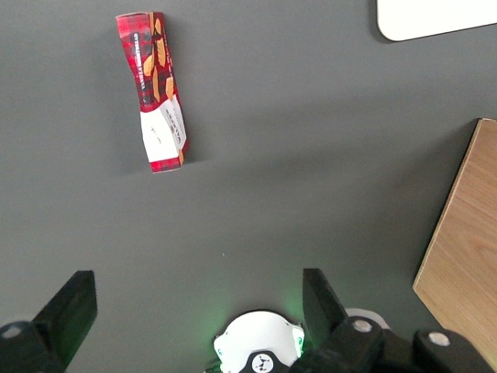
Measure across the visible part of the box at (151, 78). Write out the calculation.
Actual size ~ 20.7 cm
Edges: (138, 12), (169, 169)
Size in pixels = sqrt((169 - 138)**2 + (169 - 12)**2) = 160 px
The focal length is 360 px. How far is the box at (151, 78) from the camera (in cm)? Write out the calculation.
Distance from the camera = focal length * actual size / size in pixels = 360 * 20.7 / 160 = 46.6 cm
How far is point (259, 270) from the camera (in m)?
0.686
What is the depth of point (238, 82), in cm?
56.1
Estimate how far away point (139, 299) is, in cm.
70.1
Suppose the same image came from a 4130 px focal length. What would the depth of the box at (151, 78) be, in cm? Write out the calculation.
Distance from the camera = focal length * actual size / size in pixels = 4130 * 20.7 / 160 = 534.3 cm
